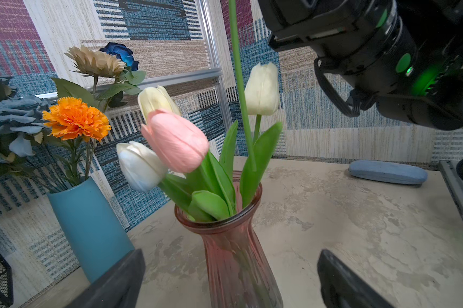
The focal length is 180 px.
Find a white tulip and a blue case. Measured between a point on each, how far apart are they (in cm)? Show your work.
White tulip: at (144, 170), depth ≈ 14.8 cm
Blue case: at (387, 172), depth ≈ 47.2 cm
Difference in the image plane ≈ 48.3 cm
Depth difference = 47.2 - 14.8 = 32.4 cm
Straight-line distance = sqrt(difference in the image plane^2 + depth difference^2) = sqrt(48.3^2 + 32.4^2) = 58.2 cm
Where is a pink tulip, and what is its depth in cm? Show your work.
Location: (177, 139)
Edges: (148, 114), (200, 163)
Size in the image = sqrt((200 - 148)^2 + (163 - 114)^2) = 71 px
Real size ≈ 4.4 cm
Distance from the camera = focal length * real size / size in the image = 180 * 4.4 / 71 = 11.2 cm
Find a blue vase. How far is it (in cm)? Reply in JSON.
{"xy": [94, 231], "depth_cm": 36.2}
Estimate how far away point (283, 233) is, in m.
0.411
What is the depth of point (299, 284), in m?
0.308
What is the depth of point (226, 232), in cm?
17.2
